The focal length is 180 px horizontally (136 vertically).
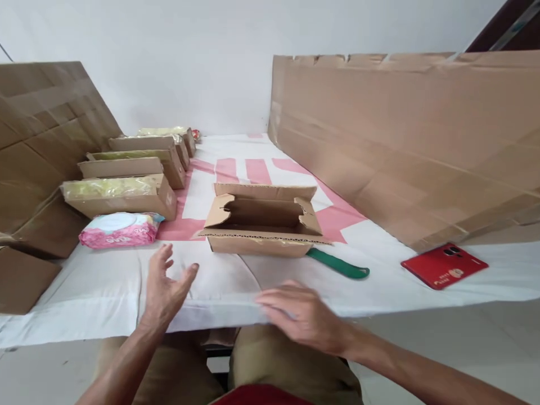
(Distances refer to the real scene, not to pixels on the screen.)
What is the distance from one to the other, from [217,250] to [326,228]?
305 mm

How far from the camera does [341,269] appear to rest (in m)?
0.42

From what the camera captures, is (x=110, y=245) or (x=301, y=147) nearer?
(x=110, y=245)

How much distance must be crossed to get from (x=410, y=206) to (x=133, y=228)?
0.64m

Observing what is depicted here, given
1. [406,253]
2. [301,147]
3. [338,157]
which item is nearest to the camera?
[406,253]

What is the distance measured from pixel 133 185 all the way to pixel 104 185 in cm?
6.7

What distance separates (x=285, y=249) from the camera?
39.9cm

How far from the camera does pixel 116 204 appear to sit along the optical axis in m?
0.37

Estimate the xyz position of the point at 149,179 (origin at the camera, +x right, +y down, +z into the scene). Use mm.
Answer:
(-275, -70, 363)

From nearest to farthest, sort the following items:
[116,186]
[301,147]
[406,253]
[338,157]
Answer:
[116,186], [406,253], [338,157], [301,147]

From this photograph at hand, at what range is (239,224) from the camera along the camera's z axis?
477 millimetres

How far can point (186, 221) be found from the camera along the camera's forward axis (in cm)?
48.2

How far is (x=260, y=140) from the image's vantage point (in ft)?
3.37

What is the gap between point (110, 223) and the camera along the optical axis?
356 mm

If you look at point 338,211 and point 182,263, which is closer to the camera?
point 182,263

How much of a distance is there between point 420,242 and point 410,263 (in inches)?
2.69

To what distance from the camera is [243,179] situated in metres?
0.65

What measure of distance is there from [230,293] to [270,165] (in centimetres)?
63.0

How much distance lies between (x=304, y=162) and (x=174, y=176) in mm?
495

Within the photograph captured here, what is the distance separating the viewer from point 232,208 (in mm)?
432

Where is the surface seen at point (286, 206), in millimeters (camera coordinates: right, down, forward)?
(33, 11, 402)

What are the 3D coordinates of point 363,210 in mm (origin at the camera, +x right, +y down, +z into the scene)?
(264, 32, 578)
